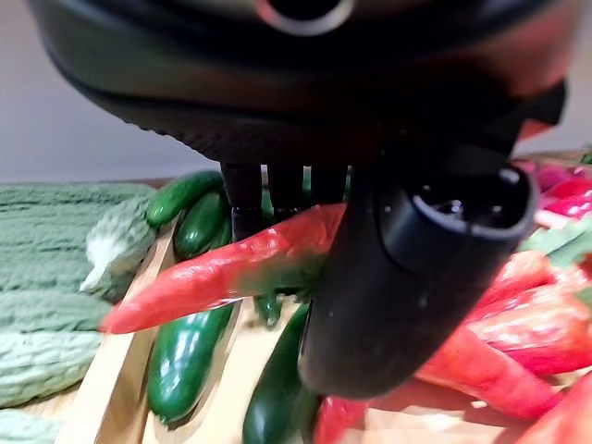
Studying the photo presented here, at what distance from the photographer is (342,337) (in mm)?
66

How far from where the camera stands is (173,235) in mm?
243

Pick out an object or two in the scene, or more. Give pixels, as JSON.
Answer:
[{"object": "orange carrot", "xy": [221, 272]}]

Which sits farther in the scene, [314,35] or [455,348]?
[455,348]

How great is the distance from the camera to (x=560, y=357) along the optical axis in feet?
0.515

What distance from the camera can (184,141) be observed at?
0.069 m

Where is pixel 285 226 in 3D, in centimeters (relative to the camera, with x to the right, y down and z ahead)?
(-0.9, -0.2, 9.4)

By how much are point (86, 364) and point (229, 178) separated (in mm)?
136

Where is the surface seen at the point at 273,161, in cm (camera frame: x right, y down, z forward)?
(-1.0, -1.9, 7.7)

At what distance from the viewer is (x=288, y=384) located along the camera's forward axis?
13.6 centimetres

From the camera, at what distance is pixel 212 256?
3.70 inches

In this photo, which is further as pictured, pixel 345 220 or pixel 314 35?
pixel 345 220

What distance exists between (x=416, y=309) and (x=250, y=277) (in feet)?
0.174

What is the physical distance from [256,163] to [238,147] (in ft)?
0.035

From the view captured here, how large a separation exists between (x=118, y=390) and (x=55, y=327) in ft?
0.250

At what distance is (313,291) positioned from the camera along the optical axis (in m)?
0.091

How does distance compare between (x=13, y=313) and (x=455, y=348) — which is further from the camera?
(x=13, y=313)

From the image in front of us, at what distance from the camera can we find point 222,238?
0.933 ft
